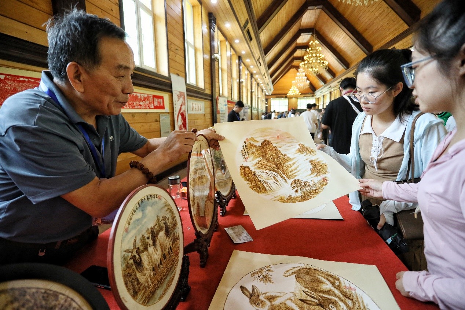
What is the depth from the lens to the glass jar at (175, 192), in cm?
129.4
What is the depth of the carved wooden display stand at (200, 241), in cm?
77.7
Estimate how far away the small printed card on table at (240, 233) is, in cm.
97.8
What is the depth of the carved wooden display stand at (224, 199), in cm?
114.1
